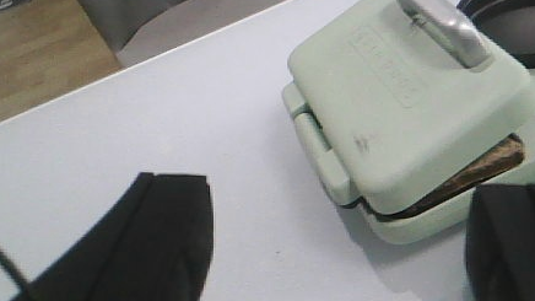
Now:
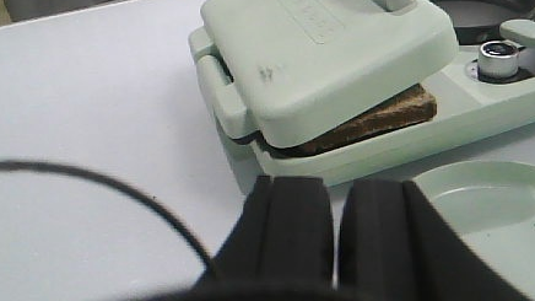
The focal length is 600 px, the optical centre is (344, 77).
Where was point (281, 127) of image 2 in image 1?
[384, 197]
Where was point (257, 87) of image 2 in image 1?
[355, 158]
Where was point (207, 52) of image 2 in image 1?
[302, 110]
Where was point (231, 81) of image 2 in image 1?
[329, 147]
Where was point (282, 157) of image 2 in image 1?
[388, 220]
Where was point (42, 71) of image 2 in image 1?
[154, 122]
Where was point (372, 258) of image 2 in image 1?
on the gripper
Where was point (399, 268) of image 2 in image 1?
on the gripper
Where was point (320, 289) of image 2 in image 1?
on the gripper
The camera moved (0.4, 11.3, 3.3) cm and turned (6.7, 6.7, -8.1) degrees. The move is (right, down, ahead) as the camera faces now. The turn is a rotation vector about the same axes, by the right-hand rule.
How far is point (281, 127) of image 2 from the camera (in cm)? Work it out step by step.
In image 1: (384, 197)
Lens distortion: small
Corrected for the turn = (384, 197) rotated by (-6.7, -6.7, 8.1) degrees = (291, 272)
Shift in y = 272 − 127 = 145 px
Pixels from centre = 272 − 77 = 195 px
Depth = (focal length × move down − pixels from centre × move ahead) ÷ shift = (600 × 11.3 − 195 × 3.3) ÷ 145 = (6780 − 643.5) ÷ 145 = 6136.5 ÷ 145 = 42.3 cm
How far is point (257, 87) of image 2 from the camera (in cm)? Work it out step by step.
In image 1: (355, 158)
Lens distortion: small
Corrected for the turn = (355, 158) rotated by (-6.7, -6.7, 8.1) degrees = (267, 227)
Shift in y = 227 − 87 = 140 px
Pixels from centre = 227 − 77 = 150 px
Depth = (focal length × move down − pixels from centre × move ahead) ÷ shift = (600 × 11.3 − 150 × 3.3) ÷ 140 = (6780 − 495) ÷ 140 = 6285 ÷ 140 = 44.9 cm
